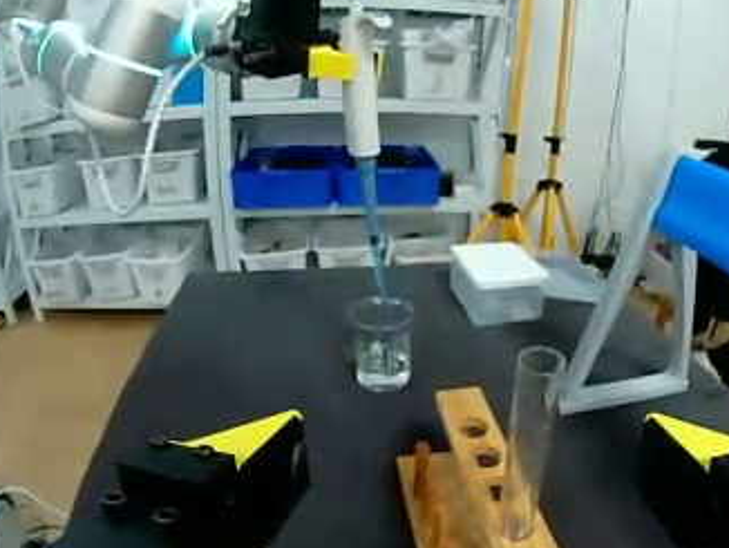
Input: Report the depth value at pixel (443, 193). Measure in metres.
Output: 2.021 metres
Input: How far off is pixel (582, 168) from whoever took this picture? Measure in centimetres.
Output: 242.3 centimetres
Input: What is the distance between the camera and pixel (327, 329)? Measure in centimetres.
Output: 61.2 centimetres
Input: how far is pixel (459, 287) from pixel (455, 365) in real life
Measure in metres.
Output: 0.155 metres
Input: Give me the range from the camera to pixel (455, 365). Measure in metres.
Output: 0.527 metres
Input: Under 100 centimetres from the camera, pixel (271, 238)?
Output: nope
